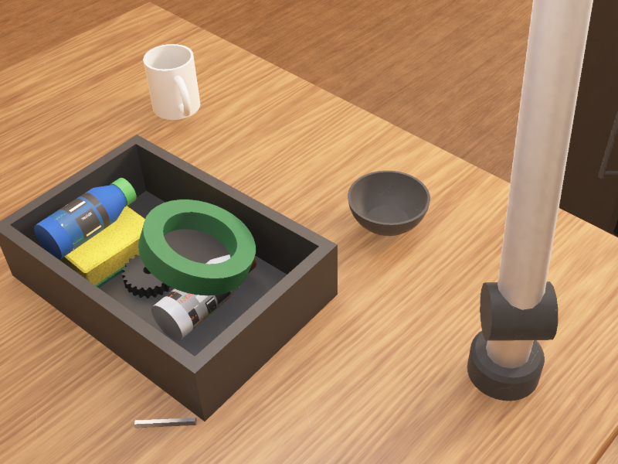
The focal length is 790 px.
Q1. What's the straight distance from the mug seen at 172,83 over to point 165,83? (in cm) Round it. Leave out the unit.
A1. 1

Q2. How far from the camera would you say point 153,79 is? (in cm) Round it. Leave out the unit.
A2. 104

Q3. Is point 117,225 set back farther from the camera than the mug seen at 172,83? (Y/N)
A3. N.

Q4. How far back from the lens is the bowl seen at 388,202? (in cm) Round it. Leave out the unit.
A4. 93

